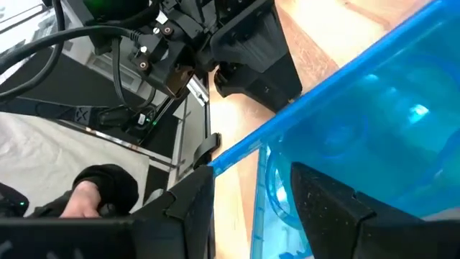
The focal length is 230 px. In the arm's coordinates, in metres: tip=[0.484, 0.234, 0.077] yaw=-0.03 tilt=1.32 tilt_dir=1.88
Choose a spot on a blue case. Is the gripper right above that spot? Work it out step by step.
Blue case: at (359, 137)
Where the gripper would land: (347, 216)
Gap right in the image ≈ 0.029 m
Gap up in the image ≈ 0.044 m
Image right, in the arm's axes = (cos(yaw), sin(yaw)) = (cos(-0.03), sin(-0.03)) = (1.000, -0.030)
Image up, in the arm's axes = (-sin(yaw), cos(yaw)) = (0.030, 1.000)
Move = gap right · image right + gap up · image up = 0.029 · (1.000, -0.030) + 0.044 · (0.030, 1.000) = (0.030, 0.043) m
Goal = tip + move = (0.484, 0.234) + (0.030, 0.043) = (0.514, 0.277) m
Distance to move = √(0.030² + 0.043²) = 0.052 m
Lined up (within 0.02 m)? 0.052 ≥ 0.02, so no
